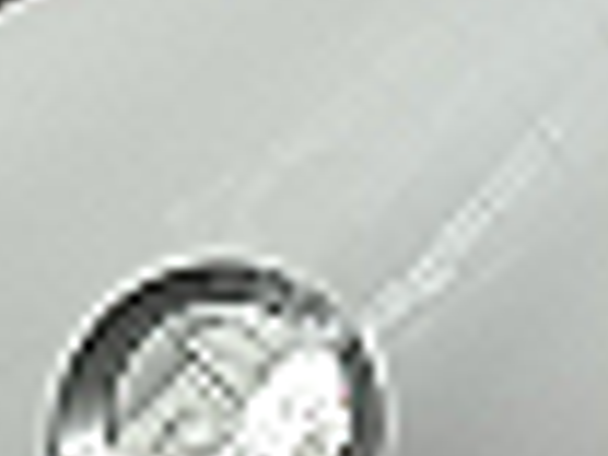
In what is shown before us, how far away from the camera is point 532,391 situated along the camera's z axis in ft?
0.74

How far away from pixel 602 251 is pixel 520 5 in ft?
0.22

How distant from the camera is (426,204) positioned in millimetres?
233

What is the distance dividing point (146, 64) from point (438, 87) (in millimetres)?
66

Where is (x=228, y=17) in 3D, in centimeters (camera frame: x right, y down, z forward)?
(-1.6, -4.6, 23.5)

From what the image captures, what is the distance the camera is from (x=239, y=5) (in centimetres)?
23.7

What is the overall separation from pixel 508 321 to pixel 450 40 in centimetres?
7.0

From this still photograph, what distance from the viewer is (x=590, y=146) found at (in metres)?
0.25

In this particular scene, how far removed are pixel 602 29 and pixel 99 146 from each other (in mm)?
132

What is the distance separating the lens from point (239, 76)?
0.23 metres

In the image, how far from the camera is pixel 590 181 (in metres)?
0.25

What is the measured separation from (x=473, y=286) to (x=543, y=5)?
80 millimetres

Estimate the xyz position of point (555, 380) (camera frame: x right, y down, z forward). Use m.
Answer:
(0.056, 0.034, 0.229)

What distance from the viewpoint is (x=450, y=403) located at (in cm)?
22.0

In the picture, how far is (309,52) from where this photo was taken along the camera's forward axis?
23.8 centimetres

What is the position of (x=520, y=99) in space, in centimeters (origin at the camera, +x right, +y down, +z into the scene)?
(5.3, -3.1, 25.1)

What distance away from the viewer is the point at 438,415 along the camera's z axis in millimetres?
219

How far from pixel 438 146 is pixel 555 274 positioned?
4.0 cm
